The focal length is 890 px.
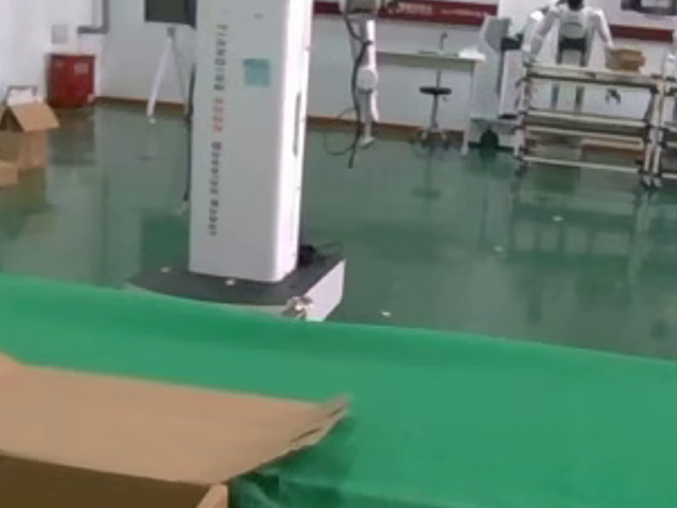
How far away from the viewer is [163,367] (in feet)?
2.406

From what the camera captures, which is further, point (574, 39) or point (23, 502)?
point (574, 39)

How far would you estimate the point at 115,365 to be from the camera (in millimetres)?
736

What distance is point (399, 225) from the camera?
4.613 metres

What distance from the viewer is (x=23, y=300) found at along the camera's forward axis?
864 mm

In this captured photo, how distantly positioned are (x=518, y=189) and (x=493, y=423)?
5039 mm

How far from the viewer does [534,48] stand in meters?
6.140

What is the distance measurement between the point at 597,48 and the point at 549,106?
20.24 inches

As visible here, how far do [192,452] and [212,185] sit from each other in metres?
2.158

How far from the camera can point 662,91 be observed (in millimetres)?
5848

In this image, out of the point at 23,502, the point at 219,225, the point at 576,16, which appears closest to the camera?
the point at 23,502

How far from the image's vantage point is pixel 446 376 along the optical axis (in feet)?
2.396

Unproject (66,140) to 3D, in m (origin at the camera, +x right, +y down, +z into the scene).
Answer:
(-1.864, -0.779, 6.242)

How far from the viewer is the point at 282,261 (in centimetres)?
272.3

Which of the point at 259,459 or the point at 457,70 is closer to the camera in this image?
the point at 259,459

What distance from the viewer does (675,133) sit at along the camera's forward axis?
19.605 feet

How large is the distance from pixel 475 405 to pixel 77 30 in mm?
7147

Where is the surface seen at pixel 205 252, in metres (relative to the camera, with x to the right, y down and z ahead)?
(-0.397, -0.002, 2.708)

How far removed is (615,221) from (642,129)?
1.418 m

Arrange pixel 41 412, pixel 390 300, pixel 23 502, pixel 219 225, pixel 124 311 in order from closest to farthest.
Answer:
pixel 23 502
pixel 41 412
pixel 124 311
pixel 219 225
pixel 390 300

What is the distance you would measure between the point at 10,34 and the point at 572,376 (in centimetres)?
667.7

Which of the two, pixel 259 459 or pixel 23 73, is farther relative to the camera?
pixel 23 73

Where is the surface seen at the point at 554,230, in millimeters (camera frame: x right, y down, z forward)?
(1157, -126, 4660)
